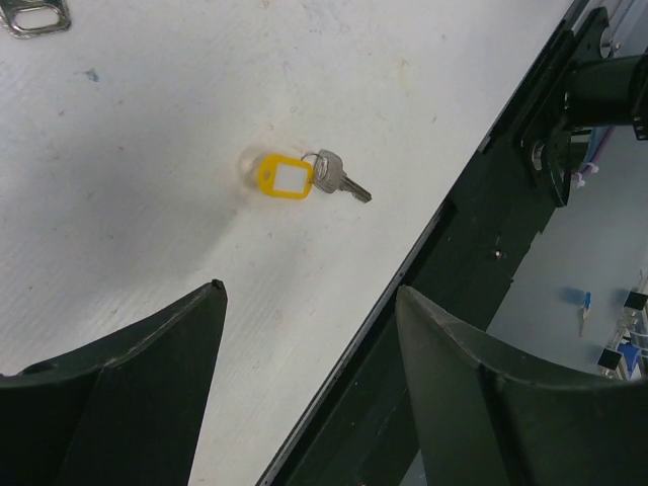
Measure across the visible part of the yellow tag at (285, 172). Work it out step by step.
Physical span ≈ 2.1 cm
Opposite edges: (281, 197), (289, 158)
Span in pixels = √((289 - 281)² + (197 - 158)²) = 40 px
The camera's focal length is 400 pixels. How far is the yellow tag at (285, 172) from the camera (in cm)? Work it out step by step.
Depth = focal length · physical span / span in pixels = 400 · 2.1 / 40 = 21.0 cm
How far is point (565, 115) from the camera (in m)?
0.391
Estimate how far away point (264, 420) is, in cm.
25.8
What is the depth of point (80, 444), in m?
0.064
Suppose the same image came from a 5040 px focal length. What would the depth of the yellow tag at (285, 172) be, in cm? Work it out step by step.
Depth = focal length · physical span / span in pixels = 5040 · 2.1 / 40 = 264.6 cm
